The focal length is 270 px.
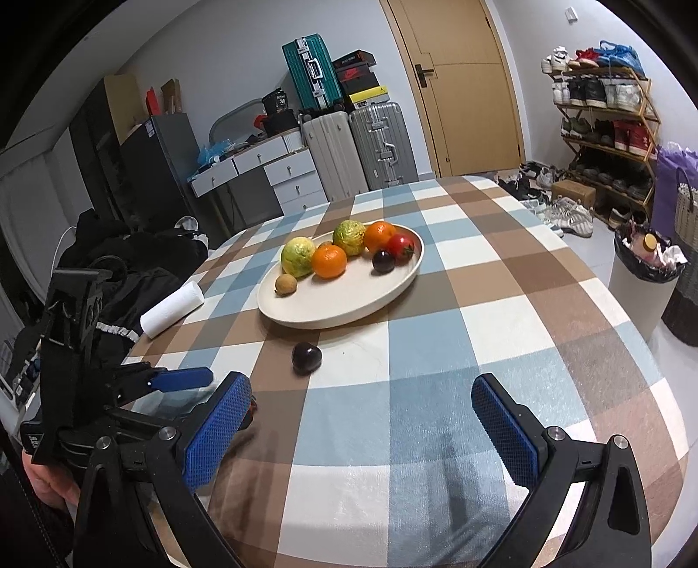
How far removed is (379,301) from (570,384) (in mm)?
168

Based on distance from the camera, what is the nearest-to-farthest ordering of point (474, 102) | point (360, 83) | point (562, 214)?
point (562, 214) < point (360, 83) < point (474, 102)

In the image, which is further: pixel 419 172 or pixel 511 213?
pixel 419 172

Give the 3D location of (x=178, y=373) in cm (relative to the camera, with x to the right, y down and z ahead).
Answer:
(-15.9, 6.1, 18.6)

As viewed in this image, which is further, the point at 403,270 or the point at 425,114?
the point at 425,114

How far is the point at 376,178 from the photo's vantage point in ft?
5.520

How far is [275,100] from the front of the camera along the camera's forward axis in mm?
1373

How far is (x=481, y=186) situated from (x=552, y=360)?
0.432 metres

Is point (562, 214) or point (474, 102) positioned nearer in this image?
point (562, 214)

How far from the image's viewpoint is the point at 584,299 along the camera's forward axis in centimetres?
18.4

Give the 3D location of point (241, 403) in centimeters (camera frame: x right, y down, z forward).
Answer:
(-5.1, 4.3, 10.0)

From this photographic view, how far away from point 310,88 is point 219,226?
1.416 metres

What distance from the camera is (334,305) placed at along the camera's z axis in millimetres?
280

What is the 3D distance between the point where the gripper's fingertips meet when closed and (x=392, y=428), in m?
0.058

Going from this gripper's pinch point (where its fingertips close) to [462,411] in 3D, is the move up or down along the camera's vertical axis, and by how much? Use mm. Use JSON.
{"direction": "down", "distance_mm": 34}

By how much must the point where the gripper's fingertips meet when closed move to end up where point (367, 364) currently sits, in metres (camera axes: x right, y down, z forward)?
(0.003, 0.013, 0.080)

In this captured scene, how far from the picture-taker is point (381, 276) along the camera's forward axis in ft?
0.972

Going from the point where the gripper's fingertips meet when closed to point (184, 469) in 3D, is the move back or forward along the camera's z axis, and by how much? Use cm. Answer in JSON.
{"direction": "back", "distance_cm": 7.6}

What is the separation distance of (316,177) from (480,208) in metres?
1.574

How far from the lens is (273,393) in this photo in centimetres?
21.0

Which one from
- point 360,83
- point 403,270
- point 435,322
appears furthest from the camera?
point 360,83

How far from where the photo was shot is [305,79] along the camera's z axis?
1287 mm

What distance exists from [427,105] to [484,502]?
2.424m

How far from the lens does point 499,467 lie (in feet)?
0.385

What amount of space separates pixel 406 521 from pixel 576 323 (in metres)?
0.195

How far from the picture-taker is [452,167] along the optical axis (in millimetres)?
2067

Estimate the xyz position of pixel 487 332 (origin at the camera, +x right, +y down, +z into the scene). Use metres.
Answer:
(0.101, 0.024, 0.199)
